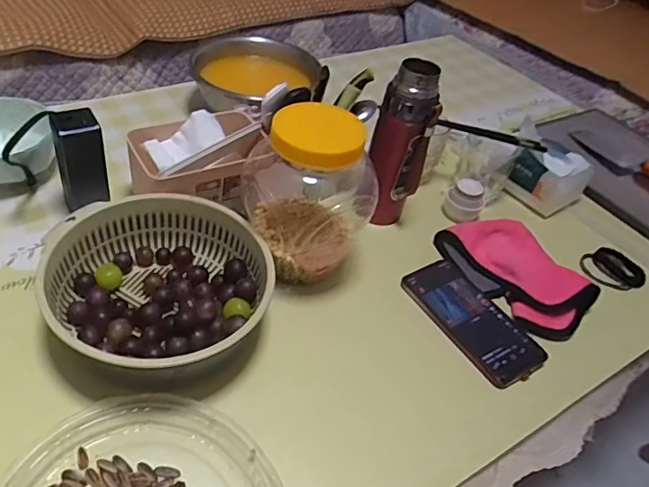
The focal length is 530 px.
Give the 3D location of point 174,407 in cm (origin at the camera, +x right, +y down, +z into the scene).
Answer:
(-13.9, 15.1, 47.8)

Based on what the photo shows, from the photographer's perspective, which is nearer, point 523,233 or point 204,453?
point 204,453

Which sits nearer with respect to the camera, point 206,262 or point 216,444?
point 216,444

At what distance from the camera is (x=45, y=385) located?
1.585ft

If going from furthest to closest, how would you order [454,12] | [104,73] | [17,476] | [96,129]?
[454,12] → [104,73] → [96,129] → [17,476]

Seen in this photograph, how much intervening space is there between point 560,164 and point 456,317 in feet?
1.003

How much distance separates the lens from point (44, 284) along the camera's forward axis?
468 mm

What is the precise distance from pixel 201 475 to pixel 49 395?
16.7 centimetres

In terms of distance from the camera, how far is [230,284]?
0.578 m

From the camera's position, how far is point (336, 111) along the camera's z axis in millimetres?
540

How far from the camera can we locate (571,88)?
4.838ft

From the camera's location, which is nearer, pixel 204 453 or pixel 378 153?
pixel 204 453

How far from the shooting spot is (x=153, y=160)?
0.628 metres

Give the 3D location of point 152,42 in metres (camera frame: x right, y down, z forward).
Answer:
(-0.436, -0.507, 1.283)

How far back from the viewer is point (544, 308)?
64.8 centimetres

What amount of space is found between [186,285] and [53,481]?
0.735ft

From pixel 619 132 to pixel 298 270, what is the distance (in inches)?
27.85

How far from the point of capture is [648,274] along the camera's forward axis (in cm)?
75.0

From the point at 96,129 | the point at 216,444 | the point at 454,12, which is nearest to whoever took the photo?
the point at 216,444

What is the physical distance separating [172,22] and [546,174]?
3.299 feet

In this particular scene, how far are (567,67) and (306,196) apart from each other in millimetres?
1102

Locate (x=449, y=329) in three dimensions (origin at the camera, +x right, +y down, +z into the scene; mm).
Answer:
(137, 96, 609)

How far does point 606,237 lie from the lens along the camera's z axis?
0.809m
